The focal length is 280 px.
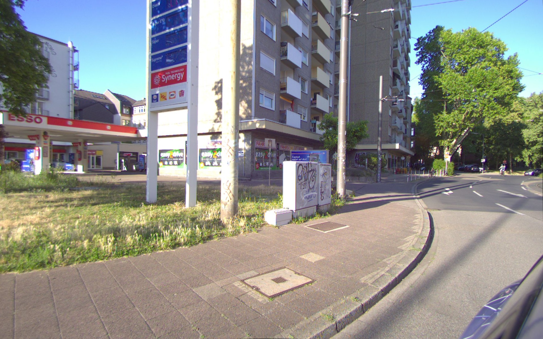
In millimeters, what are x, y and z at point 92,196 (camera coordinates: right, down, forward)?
(-5670, 932, 9078)

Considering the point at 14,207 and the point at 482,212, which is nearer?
the point at 14,207

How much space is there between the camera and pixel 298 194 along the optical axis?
21.9 ft

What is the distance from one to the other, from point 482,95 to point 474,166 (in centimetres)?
2932

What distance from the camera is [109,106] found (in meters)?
78.4

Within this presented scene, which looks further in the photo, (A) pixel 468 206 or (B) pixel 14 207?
(A) pixel 468 206

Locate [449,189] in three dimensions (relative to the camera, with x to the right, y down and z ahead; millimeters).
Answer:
(11217, 1368, 17306)

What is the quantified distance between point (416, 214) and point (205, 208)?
19.3 feet

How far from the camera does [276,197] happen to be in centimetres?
849

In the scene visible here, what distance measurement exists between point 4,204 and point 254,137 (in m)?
14.9

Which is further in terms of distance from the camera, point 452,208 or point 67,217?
point 452,208

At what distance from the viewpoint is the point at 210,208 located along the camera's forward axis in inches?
283

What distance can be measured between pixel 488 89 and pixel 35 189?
174 ft

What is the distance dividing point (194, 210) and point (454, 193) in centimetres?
1407

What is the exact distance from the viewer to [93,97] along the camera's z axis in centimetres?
7602

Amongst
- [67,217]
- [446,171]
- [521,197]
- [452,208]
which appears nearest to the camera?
[67,217]

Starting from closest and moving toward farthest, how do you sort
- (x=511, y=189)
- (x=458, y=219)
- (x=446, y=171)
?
(x=458, y=219)
(x=511, y=189)
(x=446, y=171)

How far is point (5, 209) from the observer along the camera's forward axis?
22.1ft

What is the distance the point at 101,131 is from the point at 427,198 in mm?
24880

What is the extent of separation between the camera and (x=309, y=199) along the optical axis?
7103mm

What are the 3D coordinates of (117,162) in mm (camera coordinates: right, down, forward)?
(-21551, -569, 40160)

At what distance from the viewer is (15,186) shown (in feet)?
36.2

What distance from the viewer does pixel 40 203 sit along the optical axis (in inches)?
297
